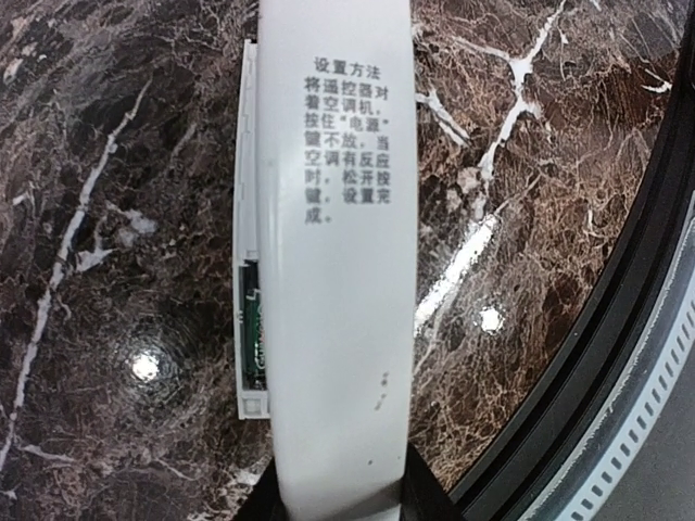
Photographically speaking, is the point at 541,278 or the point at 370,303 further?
the point at 541,278

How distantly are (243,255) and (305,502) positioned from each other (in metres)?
0.100

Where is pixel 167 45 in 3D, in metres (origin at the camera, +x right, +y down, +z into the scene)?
(-0.084, -0.106, 0.148)

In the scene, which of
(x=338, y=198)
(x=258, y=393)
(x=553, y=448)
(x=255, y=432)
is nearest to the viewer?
(x=338, y=198)

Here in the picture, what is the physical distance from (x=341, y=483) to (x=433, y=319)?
10.4cm

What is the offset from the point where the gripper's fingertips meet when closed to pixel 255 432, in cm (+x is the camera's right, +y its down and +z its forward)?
(-3.8, 2.0, 5.5)

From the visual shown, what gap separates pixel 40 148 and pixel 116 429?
140 millimetres

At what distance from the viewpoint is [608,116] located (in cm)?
18.5

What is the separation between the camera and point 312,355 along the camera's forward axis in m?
0.062

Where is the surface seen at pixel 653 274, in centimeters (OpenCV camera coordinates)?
(21.0, 0.8, 18.7)

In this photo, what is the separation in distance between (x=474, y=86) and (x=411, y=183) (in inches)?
5.61

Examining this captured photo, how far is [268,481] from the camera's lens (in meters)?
0.073

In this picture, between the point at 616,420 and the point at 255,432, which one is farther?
the point at 616,420

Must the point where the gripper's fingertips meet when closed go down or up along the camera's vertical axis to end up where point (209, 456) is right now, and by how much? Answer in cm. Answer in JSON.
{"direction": "down", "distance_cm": 3.2}

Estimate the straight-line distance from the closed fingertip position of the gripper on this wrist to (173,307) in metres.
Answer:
0.096

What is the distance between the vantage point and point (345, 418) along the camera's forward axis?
6.6cm

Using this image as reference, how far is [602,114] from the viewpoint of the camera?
18.4 cm

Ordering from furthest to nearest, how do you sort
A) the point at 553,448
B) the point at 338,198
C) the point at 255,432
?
the point at 553,448, the point at 255,432, the point at 338,198

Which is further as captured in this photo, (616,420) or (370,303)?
(616,420)

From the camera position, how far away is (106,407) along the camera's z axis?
13.8 centimetres

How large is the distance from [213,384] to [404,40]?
14.2 centimetres

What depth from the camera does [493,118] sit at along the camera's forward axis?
0.560 feet

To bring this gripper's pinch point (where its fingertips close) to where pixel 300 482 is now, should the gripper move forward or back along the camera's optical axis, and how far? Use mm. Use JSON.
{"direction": "back", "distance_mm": 28}

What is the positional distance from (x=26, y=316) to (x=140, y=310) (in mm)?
65

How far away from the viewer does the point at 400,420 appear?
70mm

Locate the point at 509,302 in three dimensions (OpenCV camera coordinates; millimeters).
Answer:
(83, 19, 167)

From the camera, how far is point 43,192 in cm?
13.7
